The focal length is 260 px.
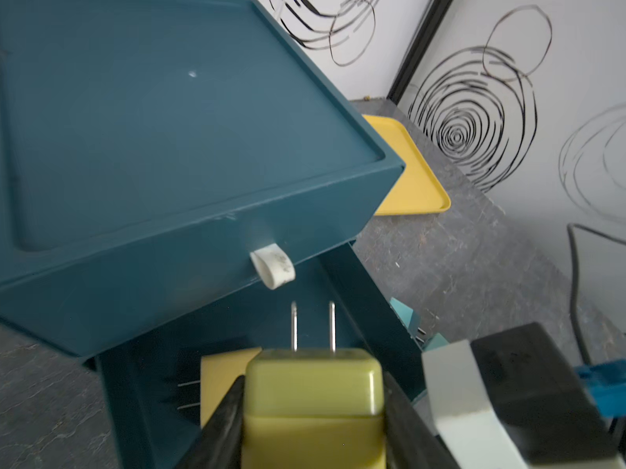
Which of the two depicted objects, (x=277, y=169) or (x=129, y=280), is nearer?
(x=129, y=280)

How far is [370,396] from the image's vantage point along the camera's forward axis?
0.242 feet

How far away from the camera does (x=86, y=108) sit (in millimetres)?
118

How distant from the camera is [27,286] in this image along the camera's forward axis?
0.077 metres

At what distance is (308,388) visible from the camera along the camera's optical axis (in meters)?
0.074

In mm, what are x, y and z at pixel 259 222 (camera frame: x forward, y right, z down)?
(121, -25, -5)

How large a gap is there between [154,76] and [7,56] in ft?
0.194

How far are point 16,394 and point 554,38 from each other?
883 mm

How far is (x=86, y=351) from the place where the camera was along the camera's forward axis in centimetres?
11.8

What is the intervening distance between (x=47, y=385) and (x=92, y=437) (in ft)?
0.199

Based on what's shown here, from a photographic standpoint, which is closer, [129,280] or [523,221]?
[129,280]

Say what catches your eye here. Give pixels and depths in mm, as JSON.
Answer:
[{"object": "olive-yellow plug", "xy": [313, 389], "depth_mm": 74}]

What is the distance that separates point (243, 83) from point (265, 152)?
6.0 centimetres

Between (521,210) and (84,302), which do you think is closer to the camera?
(84,302)

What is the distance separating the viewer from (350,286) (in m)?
0.246

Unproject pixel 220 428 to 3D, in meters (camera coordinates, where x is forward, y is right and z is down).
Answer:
(0.067, -0.024, 0.047)

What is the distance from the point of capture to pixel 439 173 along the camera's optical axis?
594 millimetres

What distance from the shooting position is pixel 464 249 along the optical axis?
47.9 cm
